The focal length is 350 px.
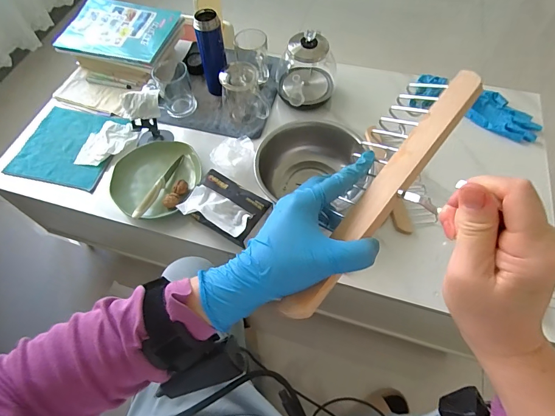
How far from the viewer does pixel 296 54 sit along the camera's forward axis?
0.78 m

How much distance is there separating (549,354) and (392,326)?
751mm

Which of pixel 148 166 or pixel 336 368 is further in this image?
pixel 336 368

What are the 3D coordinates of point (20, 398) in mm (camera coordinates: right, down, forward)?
(-177, 131, 232)

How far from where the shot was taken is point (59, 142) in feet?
2.87

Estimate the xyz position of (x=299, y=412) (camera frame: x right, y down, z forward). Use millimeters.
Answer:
(22, 210, 361)

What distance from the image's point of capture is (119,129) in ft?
2.82

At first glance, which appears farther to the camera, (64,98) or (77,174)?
(64,98)

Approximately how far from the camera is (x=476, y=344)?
23.6cm

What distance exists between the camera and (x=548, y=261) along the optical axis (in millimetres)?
200

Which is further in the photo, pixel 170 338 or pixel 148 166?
pixel 148 166

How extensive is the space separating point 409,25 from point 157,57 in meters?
1.57

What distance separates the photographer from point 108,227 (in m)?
1.34

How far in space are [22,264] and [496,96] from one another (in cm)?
153.7

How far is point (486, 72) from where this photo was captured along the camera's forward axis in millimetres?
2061

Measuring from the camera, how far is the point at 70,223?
1208 mm

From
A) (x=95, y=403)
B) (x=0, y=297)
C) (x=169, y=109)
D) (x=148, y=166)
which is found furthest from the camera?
(x=0, y=297)

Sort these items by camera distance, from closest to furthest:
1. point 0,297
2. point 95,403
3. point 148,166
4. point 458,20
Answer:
1. point 95,403
2. point 148,166
3. point 0,297
4. point 458,20

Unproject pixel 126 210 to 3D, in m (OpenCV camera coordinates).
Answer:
(-0.321, 0.006, 0.721)

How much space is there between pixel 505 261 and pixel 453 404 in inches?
5.52

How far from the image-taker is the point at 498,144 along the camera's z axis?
79.7 cm

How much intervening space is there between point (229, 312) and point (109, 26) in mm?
1025

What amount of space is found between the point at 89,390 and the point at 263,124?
2.265ft
